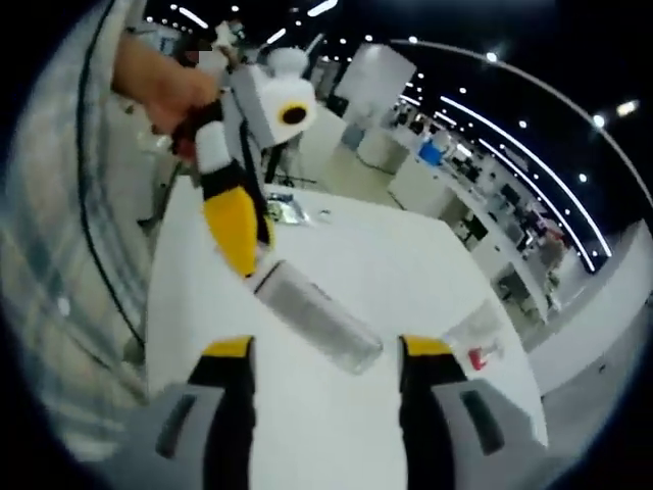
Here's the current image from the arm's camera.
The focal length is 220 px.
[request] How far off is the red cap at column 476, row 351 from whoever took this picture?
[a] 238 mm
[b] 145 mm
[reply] a
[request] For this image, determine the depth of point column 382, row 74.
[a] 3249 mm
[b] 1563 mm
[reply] a
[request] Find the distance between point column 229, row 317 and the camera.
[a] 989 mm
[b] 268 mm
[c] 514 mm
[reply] b
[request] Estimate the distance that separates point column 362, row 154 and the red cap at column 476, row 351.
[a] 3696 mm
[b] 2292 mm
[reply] a
